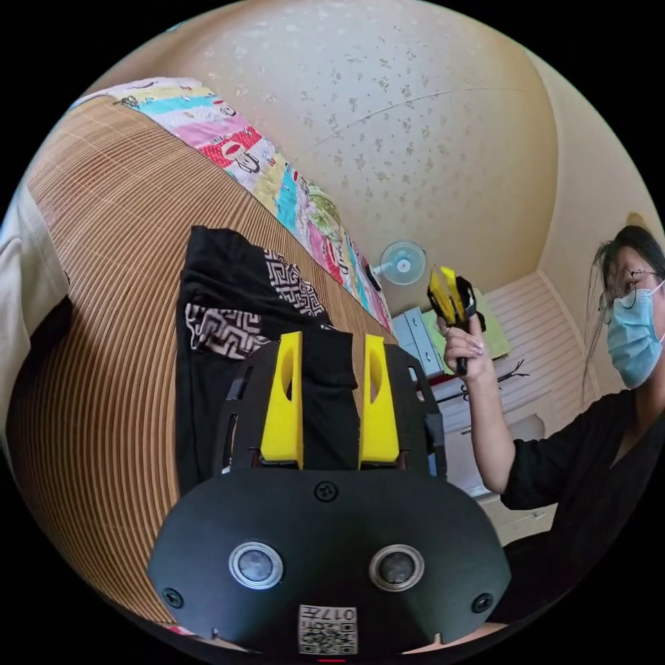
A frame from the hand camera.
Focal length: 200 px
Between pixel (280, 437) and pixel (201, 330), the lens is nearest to pixel (280, 437).
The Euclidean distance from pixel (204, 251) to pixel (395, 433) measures 30.0 centimeters.
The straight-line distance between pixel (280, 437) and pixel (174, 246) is 27.8 centimeters.
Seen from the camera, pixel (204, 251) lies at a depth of 21.9 centimeters.
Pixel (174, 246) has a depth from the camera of 18.7 centimeters.
